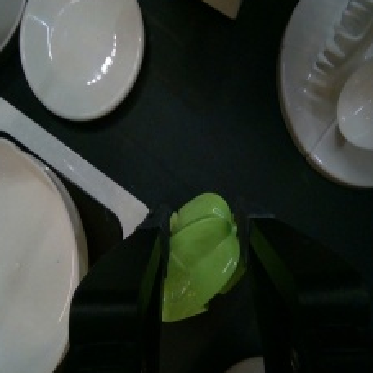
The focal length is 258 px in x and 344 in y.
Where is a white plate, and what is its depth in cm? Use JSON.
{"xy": [81, 41], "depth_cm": 21.1}
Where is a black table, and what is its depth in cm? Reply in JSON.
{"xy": [207, 132], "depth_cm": 20.8}
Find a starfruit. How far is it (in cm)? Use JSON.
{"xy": [197, 257], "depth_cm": 13.8}
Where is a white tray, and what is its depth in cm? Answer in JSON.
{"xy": [28, 221], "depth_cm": 18.8}
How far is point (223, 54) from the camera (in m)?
0.212
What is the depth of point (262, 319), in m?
0.108
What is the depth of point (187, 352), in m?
0.194
